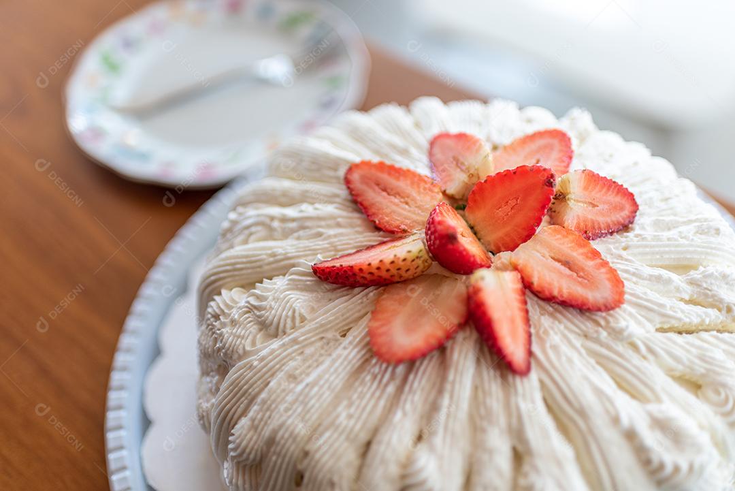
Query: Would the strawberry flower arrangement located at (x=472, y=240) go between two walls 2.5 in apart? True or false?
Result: false
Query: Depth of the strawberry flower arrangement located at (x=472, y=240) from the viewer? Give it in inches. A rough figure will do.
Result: approximately 14 in
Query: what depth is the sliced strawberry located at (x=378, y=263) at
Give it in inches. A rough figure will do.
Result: approximately 14 in
